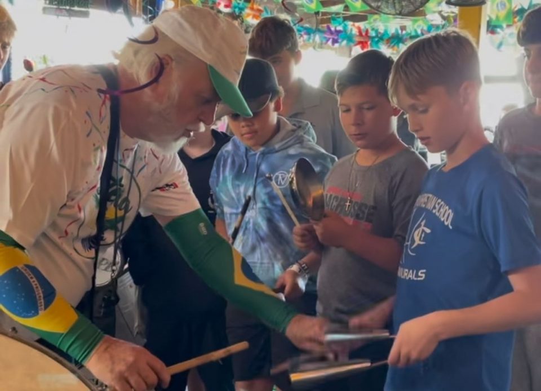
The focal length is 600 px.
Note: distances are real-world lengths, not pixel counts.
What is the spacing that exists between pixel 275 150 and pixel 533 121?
826 mm

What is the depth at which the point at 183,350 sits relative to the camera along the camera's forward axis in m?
1.99

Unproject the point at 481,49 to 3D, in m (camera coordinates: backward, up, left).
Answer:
(-3.00, 0.72, -1.05)

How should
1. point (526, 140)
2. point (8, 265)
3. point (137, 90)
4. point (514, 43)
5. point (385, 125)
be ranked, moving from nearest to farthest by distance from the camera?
point (8, 265), point (137, 90), point (385, 125), point (526, 140), point (514, 43)

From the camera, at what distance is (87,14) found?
300 cm

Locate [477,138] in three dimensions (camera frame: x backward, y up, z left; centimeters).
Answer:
(-116, 11, -40)

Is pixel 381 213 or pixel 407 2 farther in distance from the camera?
pixel 407 2

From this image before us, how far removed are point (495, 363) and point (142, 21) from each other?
2318 millimetres

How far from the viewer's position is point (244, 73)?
1.79 meters

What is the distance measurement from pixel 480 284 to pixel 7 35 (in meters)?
1.88

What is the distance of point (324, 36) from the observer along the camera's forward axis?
7.82 m

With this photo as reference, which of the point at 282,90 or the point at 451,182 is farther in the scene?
the point at 282,90

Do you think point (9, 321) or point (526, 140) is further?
point (526, 140)

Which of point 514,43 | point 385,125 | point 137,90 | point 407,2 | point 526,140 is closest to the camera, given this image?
point 137,90

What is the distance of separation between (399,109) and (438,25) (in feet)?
22.6

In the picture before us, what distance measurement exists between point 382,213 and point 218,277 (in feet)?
1.39

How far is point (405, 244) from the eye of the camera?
127 cm

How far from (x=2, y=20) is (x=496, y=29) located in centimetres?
517

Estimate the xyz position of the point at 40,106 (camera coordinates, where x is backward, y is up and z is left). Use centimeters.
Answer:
(-107, 16, 41)

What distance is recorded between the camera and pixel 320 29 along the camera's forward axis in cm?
779

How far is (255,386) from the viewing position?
183 cm

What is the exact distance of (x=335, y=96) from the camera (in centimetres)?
240

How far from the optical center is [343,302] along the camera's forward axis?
149 cm
